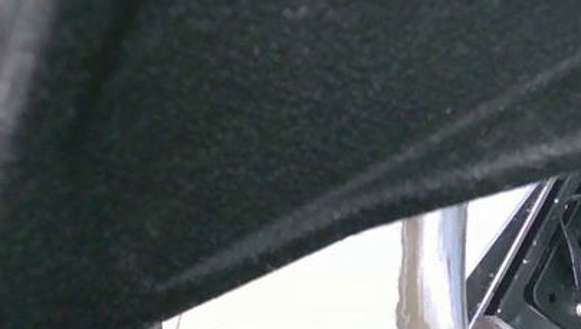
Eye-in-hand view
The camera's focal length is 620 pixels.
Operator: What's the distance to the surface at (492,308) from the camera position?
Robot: 14.5 inches
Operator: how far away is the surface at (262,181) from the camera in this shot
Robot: 1.9 inches
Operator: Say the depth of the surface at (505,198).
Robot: 15.1 inches
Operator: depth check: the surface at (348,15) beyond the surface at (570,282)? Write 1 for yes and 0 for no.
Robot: 0
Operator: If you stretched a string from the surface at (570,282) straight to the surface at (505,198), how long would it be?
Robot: 2.8 inches
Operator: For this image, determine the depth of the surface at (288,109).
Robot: 1.8 inches
